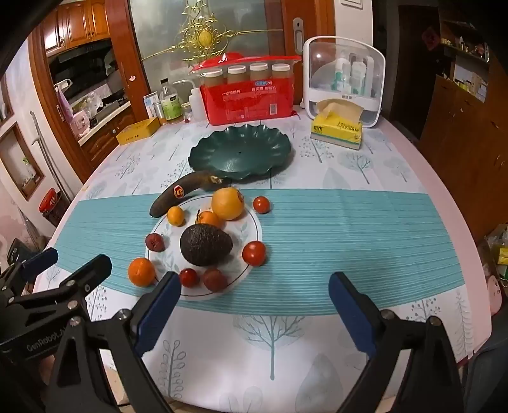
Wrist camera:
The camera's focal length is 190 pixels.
- Splitting the picture with one vertical line so the bigger yellow-orange fruit at 228,205 and the orange at 142,270 land on different sides, which side gets the bigger yellow-orange fruit at 228,205: left or right?
- Right.
- Is pulling the orange at 142,270 to the left in the photo a way to move it away from the small red tomato at 254,251?
- Yes.
